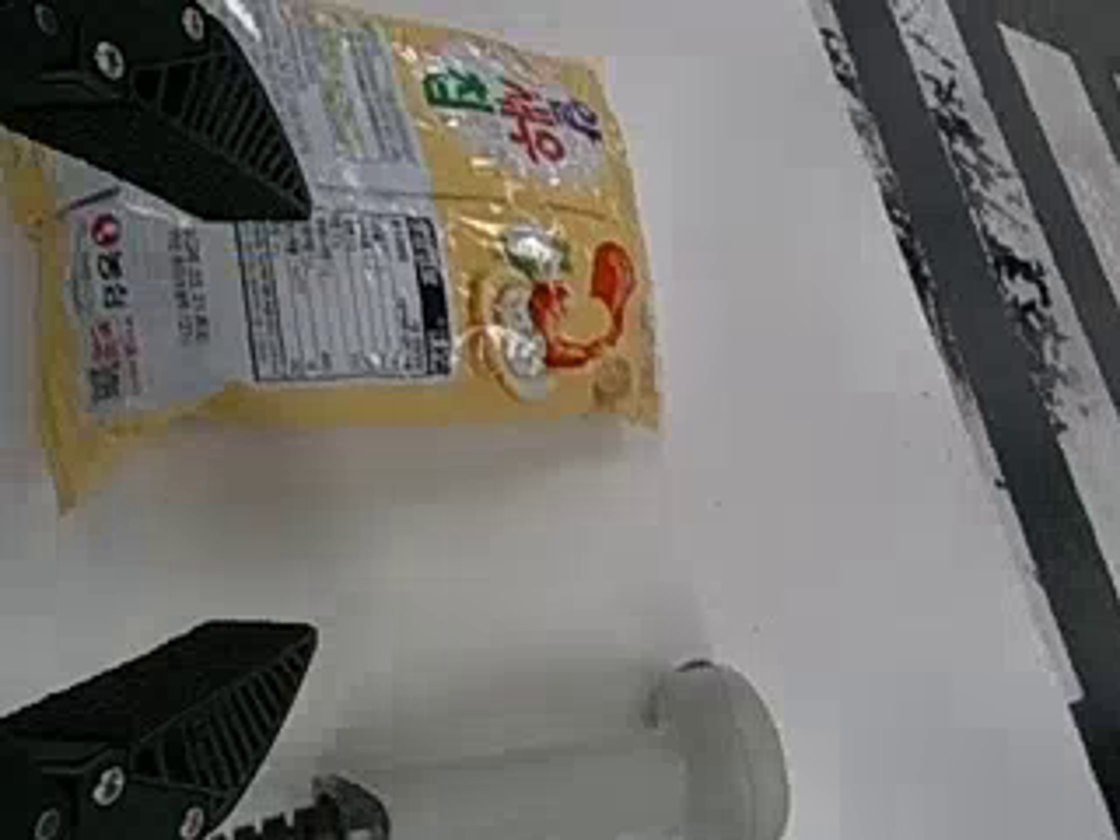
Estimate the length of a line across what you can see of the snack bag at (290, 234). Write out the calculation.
Actual span ≈ 22.0 cm
Edge pixels: (41, 269), (630, 187)
Span in pixels = √((630 − 41)² + (269 − 187)²) = 595 px
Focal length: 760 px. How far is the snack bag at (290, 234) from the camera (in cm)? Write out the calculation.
Distance from the camera = focal length × actual span / span in pixels = 760 × 22.0 / 595 = 28.1 cm
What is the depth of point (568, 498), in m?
0.326
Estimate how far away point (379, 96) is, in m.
0.273
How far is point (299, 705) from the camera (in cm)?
24.7
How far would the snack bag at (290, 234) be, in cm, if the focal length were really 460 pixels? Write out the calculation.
Distance from the camera = focal length × actual span / span in pixels = 460 × 22.0 / 595 = 17.0 cm
